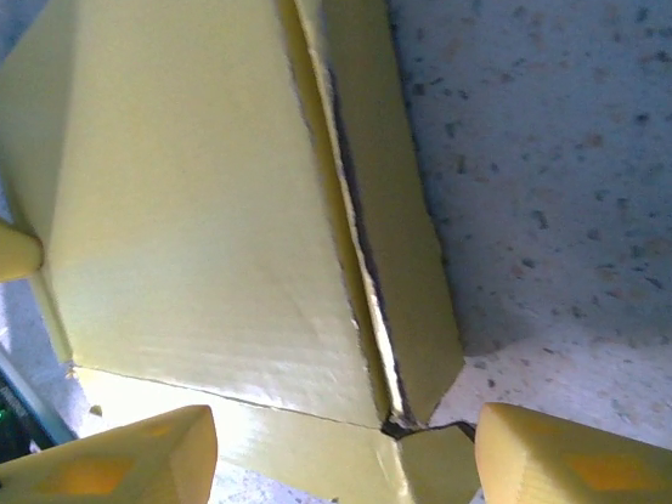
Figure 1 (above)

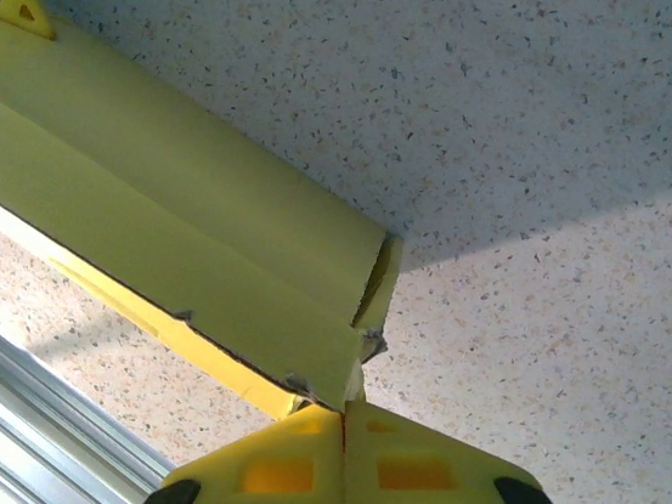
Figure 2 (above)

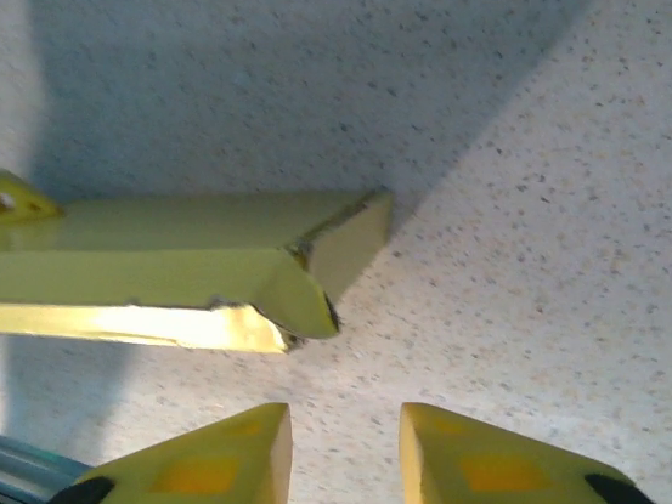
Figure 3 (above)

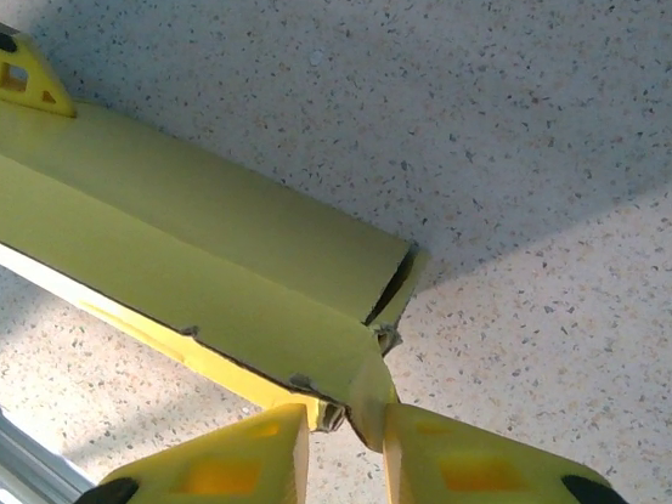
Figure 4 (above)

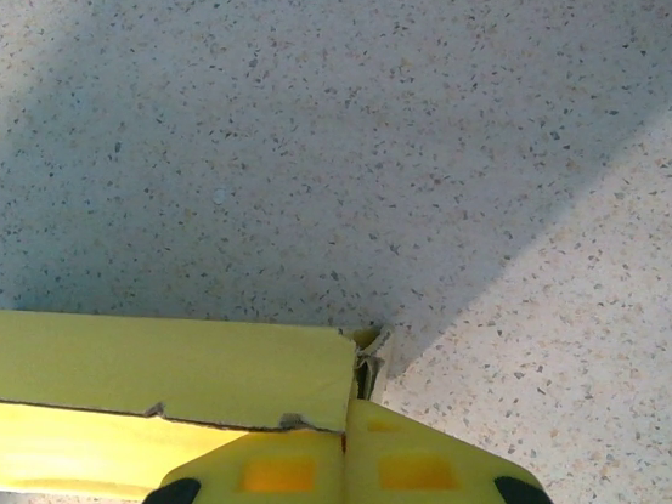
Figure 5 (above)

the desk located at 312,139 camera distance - 23.9 centimeters
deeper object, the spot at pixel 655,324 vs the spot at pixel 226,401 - The spot at pixel 655,324
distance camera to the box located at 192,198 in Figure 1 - 13.3 centimeters
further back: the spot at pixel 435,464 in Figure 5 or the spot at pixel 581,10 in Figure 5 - The spot at pixel 581,10 in Figure 5
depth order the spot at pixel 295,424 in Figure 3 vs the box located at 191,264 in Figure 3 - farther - The spot at pixel 295,424 in Figure 3
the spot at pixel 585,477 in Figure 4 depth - 6.2 centimeters
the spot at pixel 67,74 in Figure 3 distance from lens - 32.1 centimeters
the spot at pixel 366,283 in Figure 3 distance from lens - 26.4 centimeters
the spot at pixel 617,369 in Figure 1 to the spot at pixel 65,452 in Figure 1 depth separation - 3.2 centimeters
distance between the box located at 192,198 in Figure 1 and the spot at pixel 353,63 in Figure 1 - 6.0 centimeters
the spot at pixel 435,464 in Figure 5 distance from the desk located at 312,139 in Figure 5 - 19.3 centimeters
